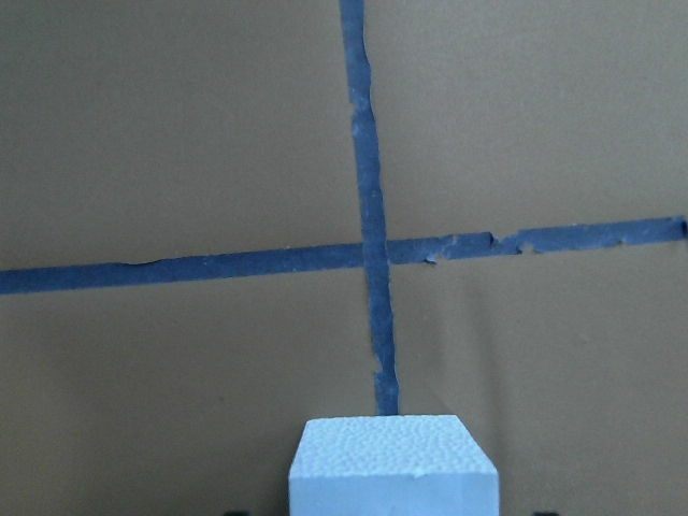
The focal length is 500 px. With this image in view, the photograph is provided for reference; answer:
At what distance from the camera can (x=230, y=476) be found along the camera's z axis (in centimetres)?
19.8

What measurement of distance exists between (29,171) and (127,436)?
11.5 cm

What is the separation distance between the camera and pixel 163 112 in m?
0.203

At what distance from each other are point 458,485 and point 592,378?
0.295 ft

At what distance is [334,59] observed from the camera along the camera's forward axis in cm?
20.3

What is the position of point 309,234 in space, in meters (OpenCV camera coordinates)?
(-0.015, -0.009, 0.201)

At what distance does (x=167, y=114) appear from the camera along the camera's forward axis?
0.665 feet

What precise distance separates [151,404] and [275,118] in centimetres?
12.6

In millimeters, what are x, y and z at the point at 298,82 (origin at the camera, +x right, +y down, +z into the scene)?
(-19, -71, 203)

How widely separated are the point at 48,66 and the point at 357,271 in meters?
0.153

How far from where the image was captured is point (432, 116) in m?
0.202

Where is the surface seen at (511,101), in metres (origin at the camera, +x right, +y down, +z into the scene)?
(0.067, -0.063, 0.202)

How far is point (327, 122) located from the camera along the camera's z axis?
202 millimetres

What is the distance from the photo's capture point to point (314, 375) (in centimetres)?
19.9

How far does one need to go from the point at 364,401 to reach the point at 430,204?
8.3cm

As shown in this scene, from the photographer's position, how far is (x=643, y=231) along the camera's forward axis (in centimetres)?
19.9

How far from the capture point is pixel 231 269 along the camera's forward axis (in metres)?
0.200

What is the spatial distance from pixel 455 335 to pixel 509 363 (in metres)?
0.024
